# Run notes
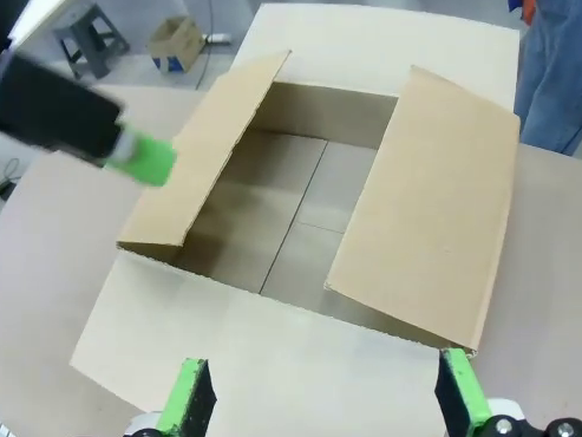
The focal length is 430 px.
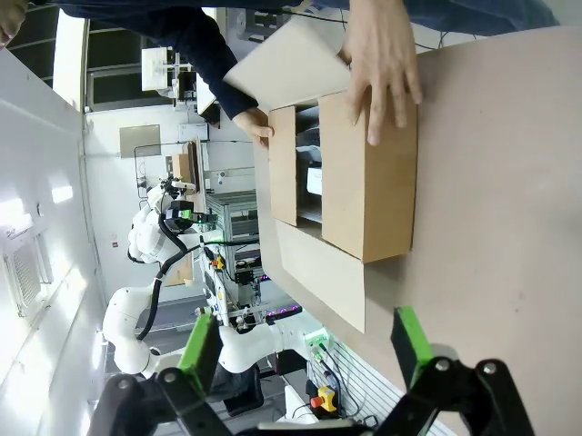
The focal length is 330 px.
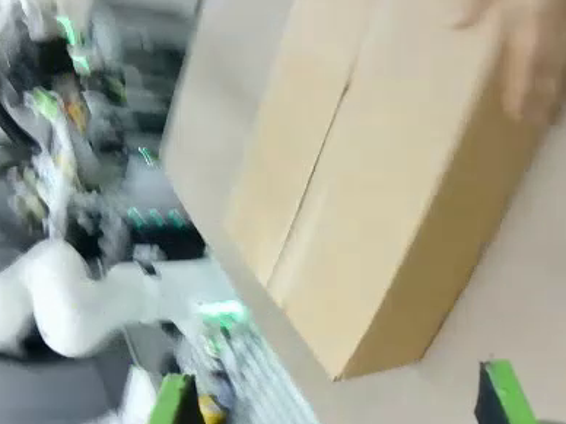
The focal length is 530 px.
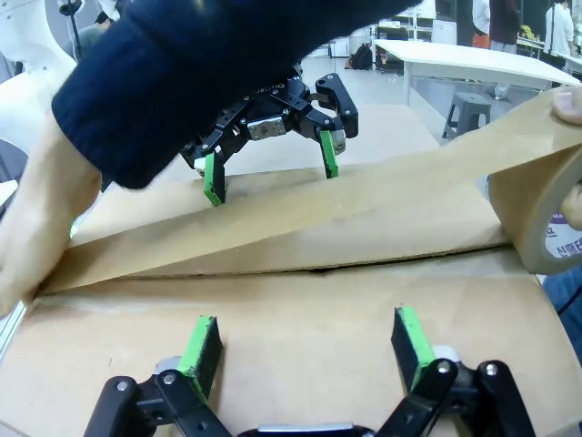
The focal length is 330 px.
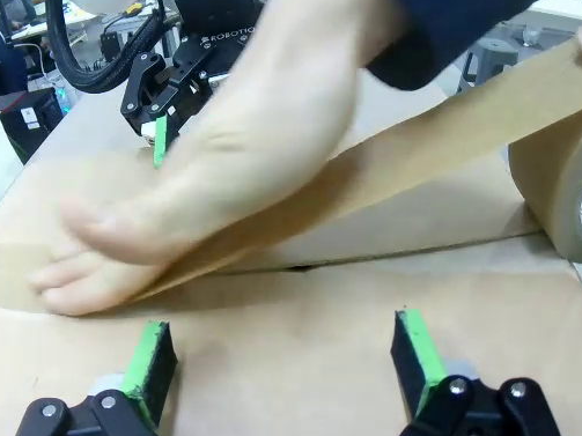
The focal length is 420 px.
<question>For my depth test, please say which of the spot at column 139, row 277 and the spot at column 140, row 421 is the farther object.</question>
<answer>the spot at column 139, row 277</answer>
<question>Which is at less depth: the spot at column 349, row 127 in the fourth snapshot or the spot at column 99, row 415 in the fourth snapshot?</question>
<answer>the spot at column 99, row 415 in the fourth snapshot</answer>
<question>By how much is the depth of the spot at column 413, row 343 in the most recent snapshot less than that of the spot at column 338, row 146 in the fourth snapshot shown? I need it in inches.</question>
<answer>5.7 inches</answer>
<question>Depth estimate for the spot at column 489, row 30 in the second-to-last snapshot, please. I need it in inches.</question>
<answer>121.6 inches</answer>
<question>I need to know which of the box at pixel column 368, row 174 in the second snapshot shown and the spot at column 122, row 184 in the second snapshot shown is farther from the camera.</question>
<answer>the spot at column 122, row 184 in the second snapshot shown</answer>
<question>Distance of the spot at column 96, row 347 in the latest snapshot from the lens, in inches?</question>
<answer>6.5 inches</answer>
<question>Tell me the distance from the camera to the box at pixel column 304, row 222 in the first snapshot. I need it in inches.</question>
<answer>19.4 inches</answer>
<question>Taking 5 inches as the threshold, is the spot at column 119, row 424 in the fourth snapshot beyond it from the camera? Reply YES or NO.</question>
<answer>NO</answer>
